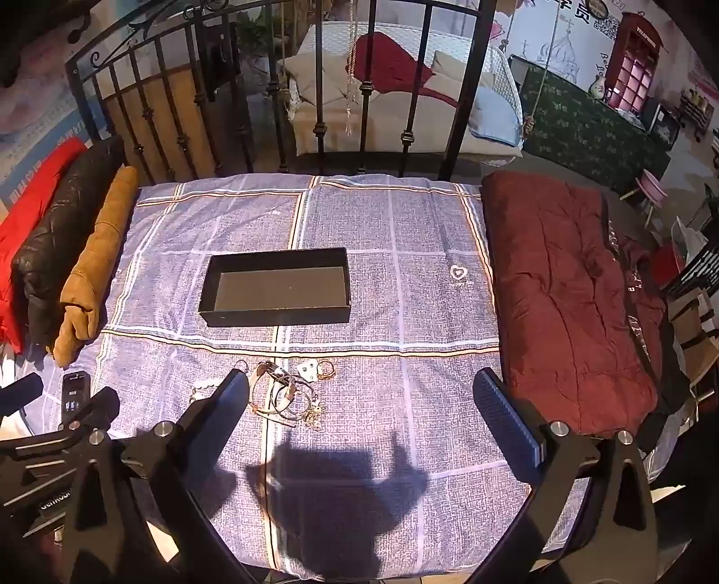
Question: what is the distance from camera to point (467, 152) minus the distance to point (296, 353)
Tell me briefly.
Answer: Approximately 695 mm.

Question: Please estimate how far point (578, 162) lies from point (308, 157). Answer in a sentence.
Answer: It's about 2138 mm.

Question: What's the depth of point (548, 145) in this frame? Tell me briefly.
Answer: Roughly 1551 mm.

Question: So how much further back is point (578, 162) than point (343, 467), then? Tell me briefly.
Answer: Looks like 1307 mm.

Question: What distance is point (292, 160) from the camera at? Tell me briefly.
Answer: Around 1134 mm.

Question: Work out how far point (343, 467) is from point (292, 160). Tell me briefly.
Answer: Best guess: 1211 mm.

